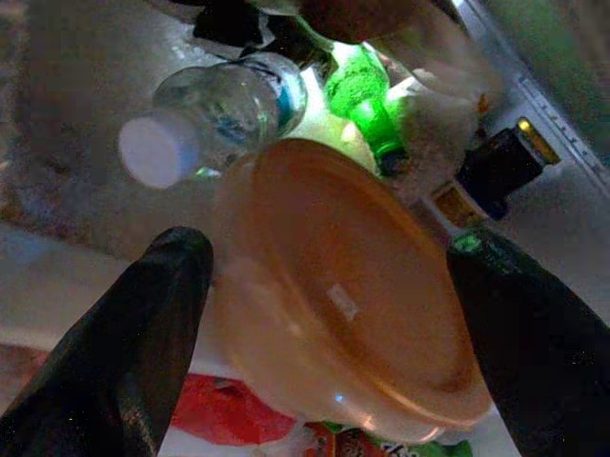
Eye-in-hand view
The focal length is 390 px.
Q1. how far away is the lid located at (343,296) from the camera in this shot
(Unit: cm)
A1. ~14.2 cm

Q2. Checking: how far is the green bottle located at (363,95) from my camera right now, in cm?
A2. ~35.7 cm

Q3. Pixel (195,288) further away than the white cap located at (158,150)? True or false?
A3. false

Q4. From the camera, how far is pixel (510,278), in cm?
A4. ~7.6 cm

